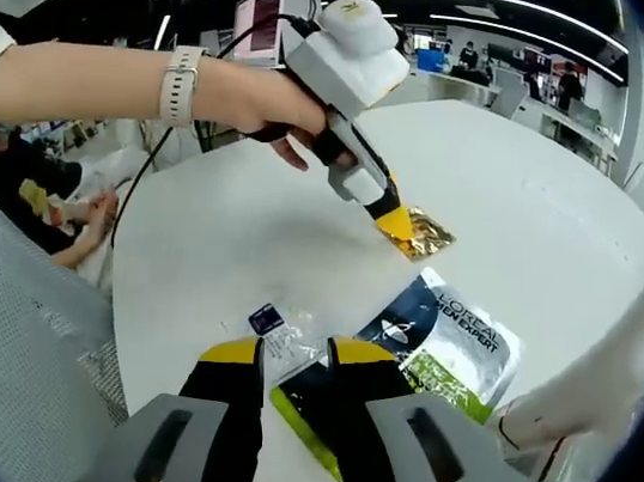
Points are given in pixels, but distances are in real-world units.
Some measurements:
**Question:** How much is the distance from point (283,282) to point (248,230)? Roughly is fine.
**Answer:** approx. 0.08 meters

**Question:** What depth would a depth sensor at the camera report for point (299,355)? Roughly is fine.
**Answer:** approx. 0.16 meters

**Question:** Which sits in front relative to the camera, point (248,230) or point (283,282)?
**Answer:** point (283,282)

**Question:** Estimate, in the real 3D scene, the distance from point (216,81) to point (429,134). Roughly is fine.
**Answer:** approx. 0.47 meters

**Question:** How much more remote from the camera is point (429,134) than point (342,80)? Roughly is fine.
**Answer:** approx. 0.33 meters

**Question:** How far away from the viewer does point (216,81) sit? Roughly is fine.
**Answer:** approx. 0.12 meters

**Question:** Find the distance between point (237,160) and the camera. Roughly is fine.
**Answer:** approx. 0.39 meters

